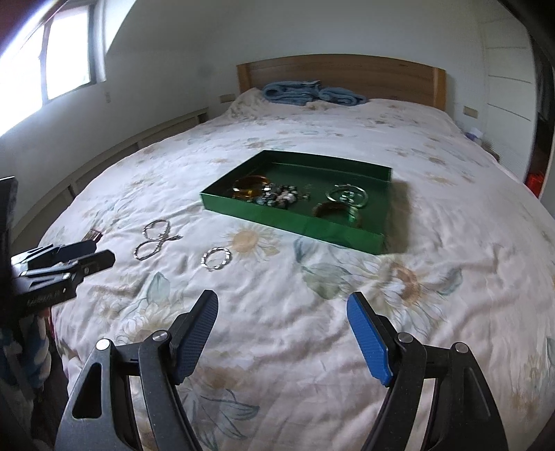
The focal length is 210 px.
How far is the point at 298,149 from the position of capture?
58.0cm

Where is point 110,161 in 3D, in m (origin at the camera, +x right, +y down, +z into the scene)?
(-1.205, -0.527, 1.071)

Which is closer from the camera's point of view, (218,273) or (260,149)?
(218,273)

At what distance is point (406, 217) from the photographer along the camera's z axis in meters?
0.30

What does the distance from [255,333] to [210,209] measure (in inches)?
9.72

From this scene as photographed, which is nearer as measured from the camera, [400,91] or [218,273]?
[218,273]

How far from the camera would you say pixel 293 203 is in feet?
1.15

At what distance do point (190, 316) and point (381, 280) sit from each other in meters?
0.20

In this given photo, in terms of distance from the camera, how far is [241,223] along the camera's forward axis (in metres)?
0.32

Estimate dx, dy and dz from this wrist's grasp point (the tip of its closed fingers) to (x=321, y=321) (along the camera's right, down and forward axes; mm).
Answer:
(35, 43, 60)

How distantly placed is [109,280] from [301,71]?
1.92 meters

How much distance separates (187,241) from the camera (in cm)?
30.2

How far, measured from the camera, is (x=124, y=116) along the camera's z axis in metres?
1.05

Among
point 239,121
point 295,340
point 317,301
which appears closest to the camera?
point 295,340

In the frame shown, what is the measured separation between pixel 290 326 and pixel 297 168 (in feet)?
1.19

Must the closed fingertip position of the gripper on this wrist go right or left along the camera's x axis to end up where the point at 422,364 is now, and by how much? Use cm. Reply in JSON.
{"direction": "right", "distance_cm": 5.0}

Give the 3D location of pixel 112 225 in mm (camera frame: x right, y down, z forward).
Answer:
(-391, -26, 379)

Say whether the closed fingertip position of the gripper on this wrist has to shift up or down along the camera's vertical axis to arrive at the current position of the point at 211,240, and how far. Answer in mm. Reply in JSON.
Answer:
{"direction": "up", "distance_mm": 30}

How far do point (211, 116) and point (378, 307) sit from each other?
2409 millimetres

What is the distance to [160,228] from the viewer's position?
340 millimetres

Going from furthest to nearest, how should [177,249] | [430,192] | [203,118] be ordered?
1. [203,118]
2. [430,192]
3. [177,249]

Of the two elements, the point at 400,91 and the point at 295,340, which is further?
the point at 400,91

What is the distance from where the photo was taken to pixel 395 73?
116.6cm

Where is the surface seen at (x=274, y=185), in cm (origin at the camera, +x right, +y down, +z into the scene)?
(-1.4, -9.0, 36.7)

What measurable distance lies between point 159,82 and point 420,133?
1918 millimetres

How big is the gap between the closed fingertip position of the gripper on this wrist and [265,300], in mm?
90

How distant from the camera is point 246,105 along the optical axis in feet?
4.51
